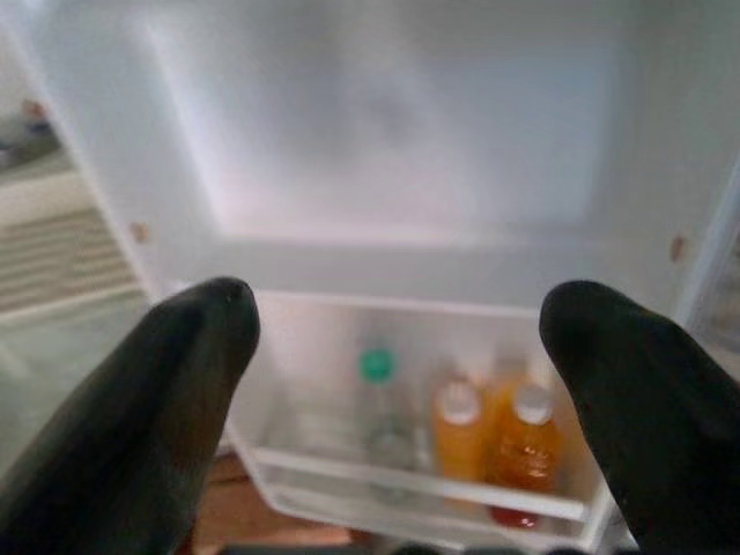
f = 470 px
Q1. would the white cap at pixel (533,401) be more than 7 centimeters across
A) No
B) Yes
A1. A

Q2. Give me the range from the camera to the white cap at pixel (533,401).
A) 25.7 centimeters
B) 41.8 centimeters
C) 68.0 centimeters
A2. B

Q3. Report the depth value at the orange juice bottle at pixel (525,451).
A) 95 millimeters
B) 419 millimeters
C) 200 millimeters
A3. B

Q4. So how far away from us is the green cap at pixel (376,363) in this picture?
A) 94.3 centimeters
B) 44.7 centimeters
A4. B

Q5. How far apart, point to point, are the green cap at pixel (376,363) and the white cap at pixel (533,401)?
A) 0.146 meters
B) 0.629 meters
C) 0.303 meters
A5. A

